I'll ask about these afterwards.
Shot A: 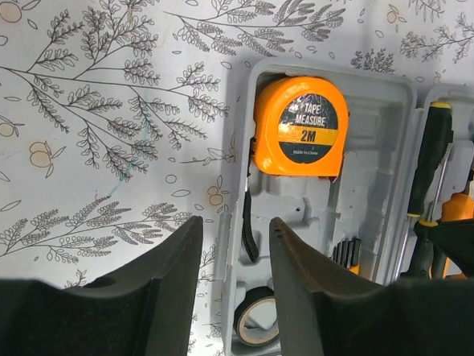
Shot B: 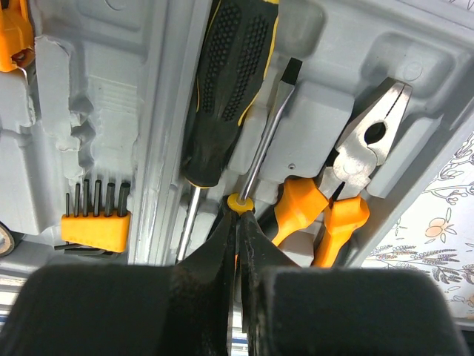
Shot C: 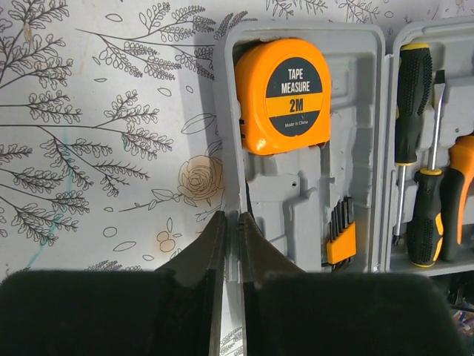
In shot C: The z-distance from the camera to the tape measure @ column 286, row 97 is 0.15 meters.
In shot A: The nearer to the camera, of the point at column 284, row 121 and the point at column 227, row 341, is the point at column 284, row 121.
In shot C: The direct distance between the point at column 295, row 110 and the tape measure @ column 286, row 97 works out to 0.01 meters.
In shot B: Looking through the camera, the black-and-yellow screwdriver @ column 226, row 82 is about 0.11 meters away.
